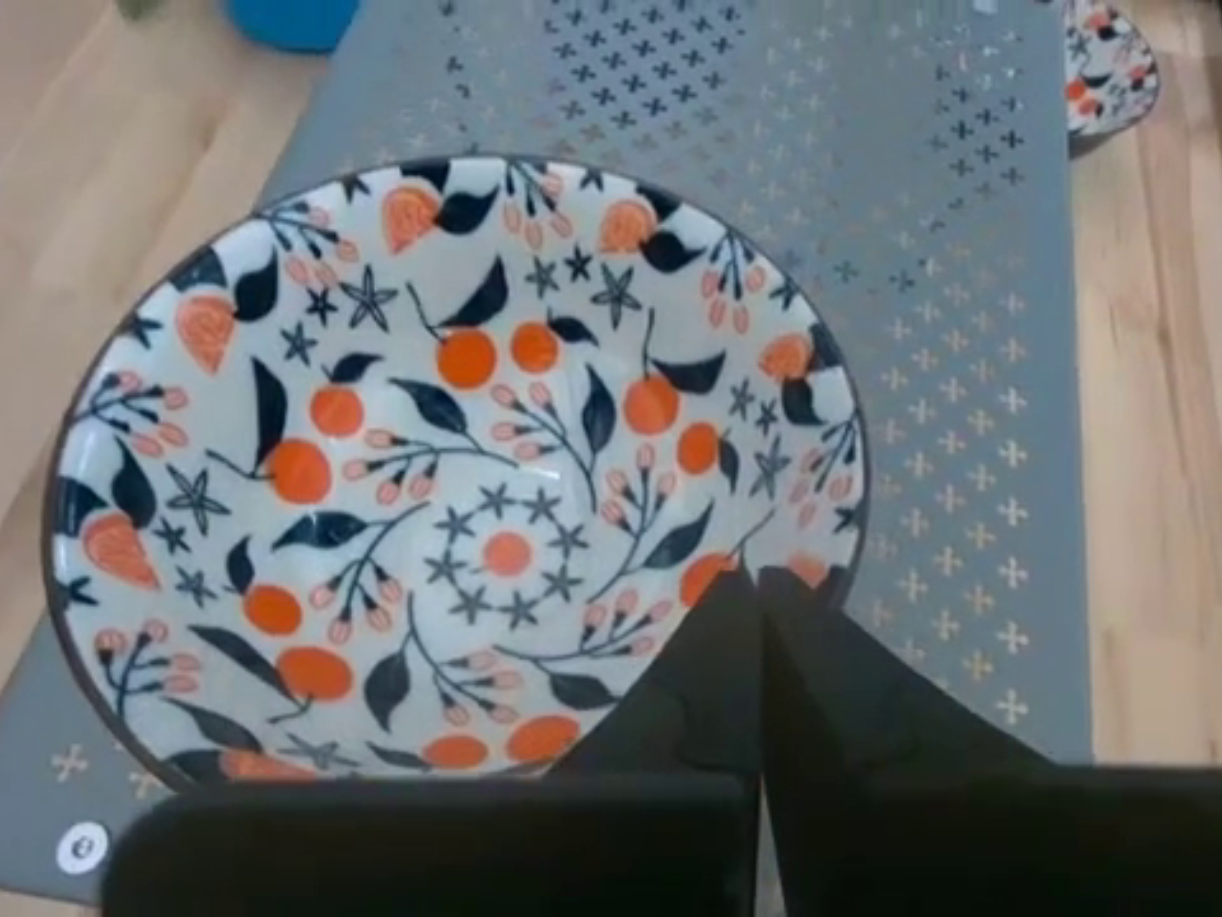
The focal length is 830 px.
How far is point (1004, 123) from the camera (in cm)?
26.5
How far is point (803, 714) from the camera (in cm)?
7.7
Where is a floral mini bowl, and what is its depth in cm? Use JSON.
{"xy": [464, 411], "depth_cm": 17.1}
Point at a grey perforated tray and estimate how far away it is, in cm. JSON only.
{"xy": [849, 123], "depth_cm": 25.9}
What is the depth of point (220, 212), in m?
0.406
